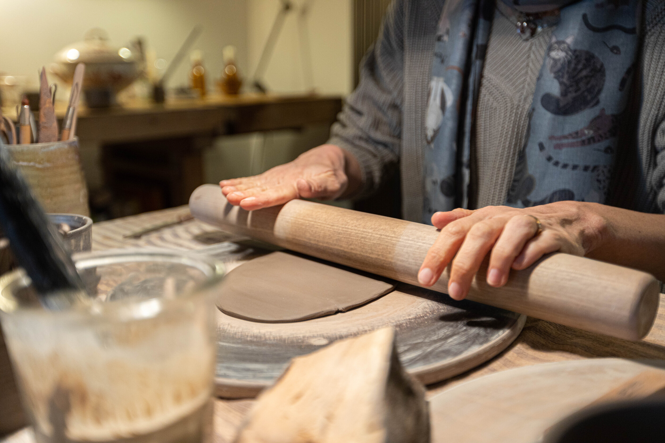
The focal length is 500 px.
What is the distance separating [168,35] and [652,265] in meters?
3.35

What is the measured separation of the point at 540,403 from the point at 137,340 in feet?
1.02

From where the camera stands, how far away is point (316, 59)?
335 cm

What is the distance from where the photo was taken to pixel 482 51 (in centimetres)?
114

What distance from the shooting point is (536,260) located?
1.84 feet

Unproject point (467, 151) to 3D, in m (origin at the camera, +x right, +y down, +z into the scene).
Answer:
(0.31, -0.16, 1.16)

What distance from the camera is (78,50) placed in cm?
220

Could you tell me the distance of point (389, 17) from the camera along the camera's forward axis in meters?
1.38

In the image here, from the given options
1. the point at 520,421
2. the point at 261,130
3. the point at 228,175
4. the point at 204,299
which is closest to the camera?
the point at 204,299

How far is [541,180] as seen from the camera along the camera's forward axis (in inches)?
41.2

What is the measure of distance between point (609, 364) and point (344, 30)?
2919mm

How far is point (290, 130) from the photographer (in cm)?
349

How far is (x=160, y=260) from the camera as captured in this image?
36cm

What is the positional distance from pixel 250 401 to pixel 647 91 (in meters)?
0.93

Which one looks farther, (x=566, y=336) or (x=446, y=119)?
(x=446, y=119)

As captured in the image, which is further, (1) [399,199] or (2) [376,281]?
(1) [399,199]

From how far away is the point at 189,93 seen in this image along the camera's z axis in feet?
9.66

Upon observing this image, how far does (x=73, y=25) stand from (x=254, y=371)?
3.24m

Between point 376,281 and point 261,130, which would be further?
point 261,130

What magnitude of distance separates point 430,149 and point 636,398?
89cm

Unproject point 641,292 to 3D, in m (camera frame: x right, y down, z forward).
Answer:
(0.29, 0.07, 0.48)

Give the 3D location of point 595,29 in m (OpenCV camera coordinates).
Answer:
(0.51, -0.37, 0.98)

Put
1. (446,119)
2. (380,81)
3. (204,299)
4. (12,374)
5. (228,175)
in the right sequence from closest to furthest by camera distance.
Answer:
(204,299) < (12,374) < (446,119) < (380,81) < (228,175)
